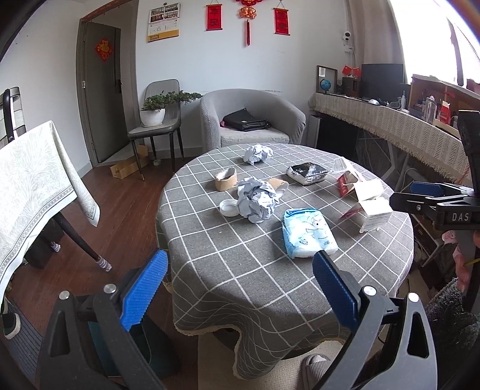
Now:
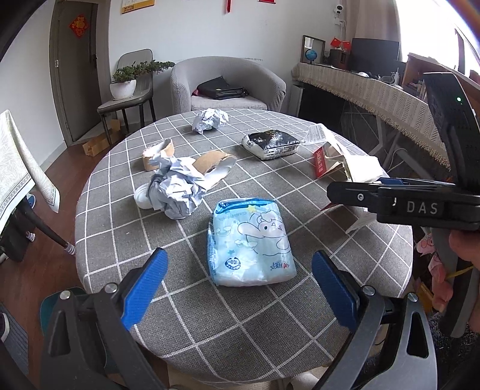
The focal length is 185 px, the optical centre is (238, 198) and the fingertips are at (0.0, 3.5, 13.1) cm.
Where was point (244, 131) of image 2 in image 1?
[284, 163]
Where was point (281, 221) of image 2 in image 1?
[325, 221]
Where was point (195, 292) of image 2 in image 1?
[279, 264]
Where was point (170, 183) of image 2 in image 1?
[260, 196]
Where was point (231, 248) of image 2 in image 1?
[299, 236]
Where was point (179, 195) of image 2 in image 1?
[266, 205]
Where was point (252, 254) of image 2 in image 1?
[312, 238]
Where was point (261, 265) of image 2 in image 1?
[318, 243]
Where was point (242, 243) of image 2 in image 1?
[305, 233]
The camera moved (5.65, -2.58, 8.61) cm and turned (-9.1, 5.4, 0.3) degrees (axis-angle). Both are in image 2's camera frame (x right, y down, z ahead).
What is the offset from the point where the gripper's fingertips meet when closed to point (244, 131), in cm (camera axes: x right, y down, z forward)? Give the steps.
Same point in image 1: (284, 163)
Lens distortion: too large to triangulate
Depth ≈ 31.5 cm
Right of the camera ≈ 1.0 cm
Down from the camera ≈ -12.0 cm
Offset = (right, down, depth) - fingertips = (1.0, -12.0, 31.5) - (0.0, 3.5, 13.1) = (1.0, -15.5, 18.4) cm
If I closed now, would that point be between the fingertips? no
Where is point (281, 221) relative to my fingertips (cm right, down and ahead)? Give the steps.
Same point in image 1: (325, 221)
Lens distortion: small
Without the rotation = (325, 221) rotated by (9.1, -5.4, -0.3) degrees = (304, 191)
Parallax in y = 191 - 221 = -30 px
Pixels from centre = 191 - 198 = -7 px
Depth = (focal length × move down - pixels from centre × move ahead) / parallax = (185 × (-2.58) - (-7) × 8.61) / (-30) = (-477.3 - (-60.27)) / (-30) = -417.03 / (-30) = 13.9 cm
Right of the camera = (x - centre x) × depth / focal length = (281 - 238) × 13.9 / 185 = 3.2 cm
Down from the camera = (y - centre y) × depth / focal length = (221 - 198) × 13.9 / 185 = 1.7 cm
Offset = (right, down, depth) - fingertips = (3.2, 1.7, 13.9) - (0.0, 3.5, 13.1) = (3.2, -1.8, 0.8) cm
If I closed now, would that point be between the fingertips? maybe
